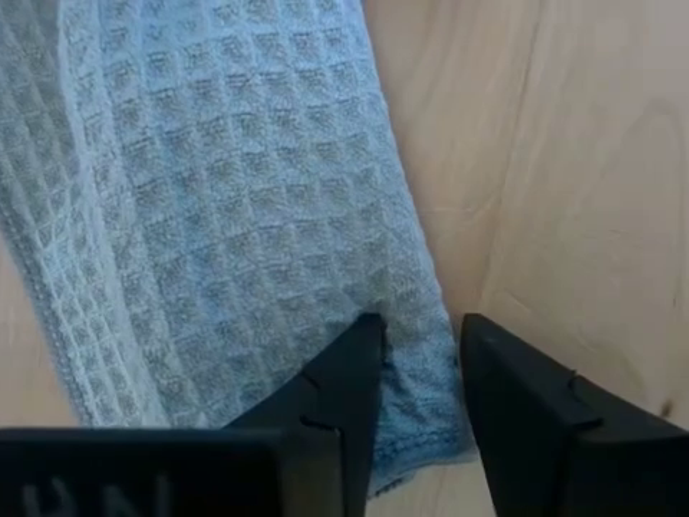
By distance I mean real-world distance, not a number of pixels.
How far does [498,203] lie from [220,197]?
0.06 metres

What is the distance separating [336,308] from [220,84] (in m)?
0.05

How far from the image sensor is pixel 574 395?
6.7 centimetres

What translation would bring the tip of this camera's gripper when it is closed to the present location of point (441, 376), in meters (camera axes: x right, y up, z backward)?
(0.004, -0.005, 0.010)

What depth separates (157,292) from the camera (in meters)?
0.10

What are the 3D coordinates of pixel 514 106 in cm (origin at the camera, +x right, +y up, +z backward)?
(3.4, 3.1, -9.2)

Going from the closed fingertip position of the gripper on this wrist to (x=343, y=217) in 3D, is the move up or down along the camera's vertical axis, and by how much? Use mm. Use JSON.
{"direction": "up", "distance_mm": 29}

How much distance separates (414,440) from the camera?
0.10 meters

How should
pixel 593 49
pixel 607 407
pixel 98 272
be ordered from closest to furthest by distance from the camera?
pixel 607 407, pixel 593 49, pixel 98 272

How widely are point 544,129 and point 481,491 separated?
7.8 centimetres

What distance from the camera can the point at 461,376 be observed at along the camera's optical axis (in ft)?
0.32

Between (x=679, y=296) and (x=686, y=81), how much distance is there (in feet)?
0.13

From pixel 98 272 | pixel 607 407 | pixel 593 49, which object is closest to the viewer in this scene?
pixel 607 407

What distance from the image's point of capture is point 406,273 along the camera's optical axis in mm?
98

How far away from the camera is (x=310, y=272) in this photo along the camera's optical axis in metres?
0.10

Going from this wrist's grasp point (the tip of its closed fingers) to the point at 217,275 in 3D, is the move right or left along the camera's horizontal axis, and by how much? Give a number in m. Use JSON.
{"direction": "left", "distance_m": 0.043}

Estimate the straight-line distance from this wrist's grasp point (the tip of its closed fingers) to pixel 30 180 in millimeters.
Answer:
104

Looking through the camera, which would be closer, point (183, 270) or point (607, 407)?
point (607, 407)

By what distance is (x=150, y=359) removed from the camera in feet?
0.33

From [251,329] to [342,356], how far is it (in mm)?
26

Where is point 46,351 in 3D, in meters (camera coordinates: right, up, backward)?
(-0.079, -0.025, -0.127)

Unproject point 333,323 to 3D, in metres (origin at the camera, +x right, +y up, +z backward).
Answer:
(-0.002, -0.014, -0.100)

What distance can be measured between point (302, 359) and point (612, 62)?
8.6 centimetres

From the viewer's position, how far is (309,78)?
0.318 feet

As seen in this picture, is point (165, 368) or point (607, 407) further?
point (165, 368)

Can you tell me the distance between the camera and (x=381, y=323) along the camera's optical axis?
99mm
